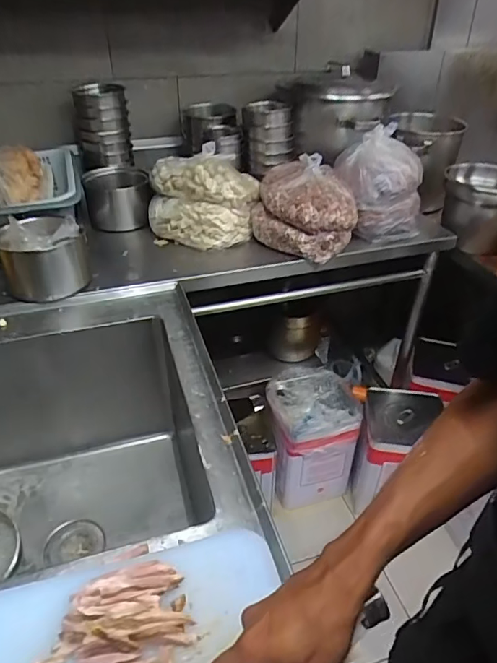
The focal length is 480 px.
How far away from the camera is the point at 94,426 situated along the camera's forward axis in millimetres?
1172

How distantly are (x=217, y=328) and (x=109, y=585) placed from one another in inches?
51.90

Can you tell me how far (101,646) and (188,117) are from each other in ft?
4.63

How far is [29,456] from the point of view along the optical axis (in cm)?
113.7

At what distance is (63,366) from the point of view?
1.05 metres

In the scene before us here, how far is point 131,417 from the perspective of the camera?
119.3 centimetres

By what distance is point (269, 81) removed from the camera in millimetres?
1487

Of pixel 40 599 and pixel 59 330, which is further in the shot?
pixel 59 330

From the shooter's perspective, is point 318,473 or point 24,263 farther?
point 318,473

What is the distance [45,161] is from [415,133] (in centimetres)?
115.6

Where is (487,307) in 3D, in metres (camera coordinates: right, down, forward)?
(0.838, -0.085, 1.674)

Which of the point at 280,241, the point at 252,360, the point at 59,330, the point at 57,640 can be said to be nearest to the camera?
the point at 57,640

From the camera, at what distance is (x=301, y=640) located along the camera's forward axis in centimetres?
35.2

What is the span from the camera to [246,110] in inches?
57.35

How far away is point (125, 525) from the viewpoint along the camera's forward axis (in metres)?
1.03

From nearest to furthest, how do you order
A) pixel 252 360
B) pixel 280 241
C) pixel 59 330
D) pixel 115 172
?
pixel 59 330 → pixel 280 241 → pixel 115 172 → pixel 252 360

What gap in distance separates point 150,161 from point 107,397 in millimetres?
830

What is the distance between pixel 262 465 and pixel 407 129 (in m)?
1.17

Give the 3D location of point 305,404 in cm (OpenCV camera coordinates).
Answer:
(18.0, 22.8, 150.0)

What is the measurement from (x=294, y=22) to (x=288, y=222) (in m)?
0.76

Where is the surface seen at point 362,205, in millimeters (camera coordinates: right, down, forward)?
(303, -335, 1273)

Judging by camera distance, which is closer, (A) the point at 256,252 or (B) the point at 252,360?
(A) the point at 256,252

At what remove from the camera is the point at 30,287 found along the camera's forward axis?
1.12 m
